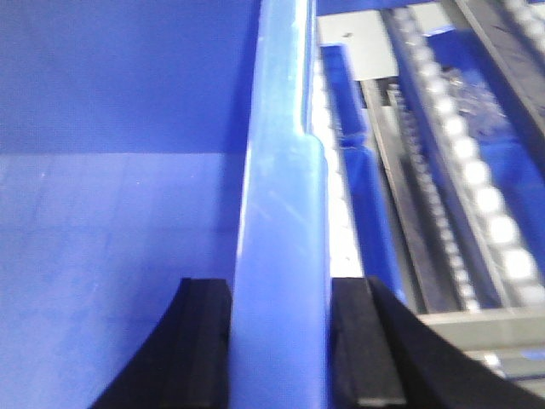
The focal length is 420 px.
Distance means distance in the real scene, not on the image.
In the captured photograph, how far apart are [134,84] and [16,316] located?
0.166 metres

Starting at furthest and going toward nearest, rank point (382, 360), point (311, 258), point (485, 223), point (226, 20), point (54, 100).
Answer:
point (485, 223)
point (54, 100)
point (226, 20)
point (311, 258)
point (382, 360)

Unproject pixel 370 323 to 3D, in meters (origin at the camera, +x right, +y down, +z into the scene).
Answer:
(0.021, 0.029, 0.093)

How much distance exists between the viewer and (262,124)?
113mm

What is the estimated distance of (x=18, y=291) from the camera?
0.913 feet

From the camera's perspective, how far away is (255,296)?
10.0 centimetres

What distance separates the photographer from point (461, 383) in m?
0.067

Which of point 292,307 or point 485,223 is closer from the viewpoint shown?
point 292,307

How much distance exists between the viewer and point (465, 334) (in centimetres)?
33.1

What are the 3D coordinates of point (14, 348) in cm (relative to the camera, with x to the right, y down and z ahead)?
(-15.9, 9.8, 26.1)

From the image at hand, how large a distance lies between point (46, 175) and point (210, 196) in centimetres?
12.7

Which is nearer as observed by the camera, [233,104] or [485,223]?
[233,104]

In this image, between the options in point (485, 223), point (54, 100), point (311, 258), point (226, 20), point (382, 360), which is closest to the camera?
point (382, 360)

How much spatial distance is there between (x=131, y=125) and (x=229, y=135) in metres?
0.067

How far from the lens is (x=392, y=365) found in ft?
0.264

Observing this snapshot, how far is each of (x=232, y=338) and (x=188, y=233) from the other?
0.661ft

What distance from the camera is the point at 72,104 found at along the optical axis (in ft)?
0.896

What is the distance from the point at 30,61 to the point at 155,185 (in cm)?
11.0

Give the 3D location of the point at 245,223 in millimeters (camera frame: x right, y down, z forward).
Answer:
(-7, 9, 113)

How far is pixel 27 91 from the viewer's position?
0.852 feet

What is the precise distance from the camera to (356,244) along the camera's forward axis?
0.372 m

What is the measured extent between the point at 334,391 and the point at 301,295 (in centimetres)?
2.1

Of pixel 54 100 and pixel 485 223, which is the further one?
pixel 485 223
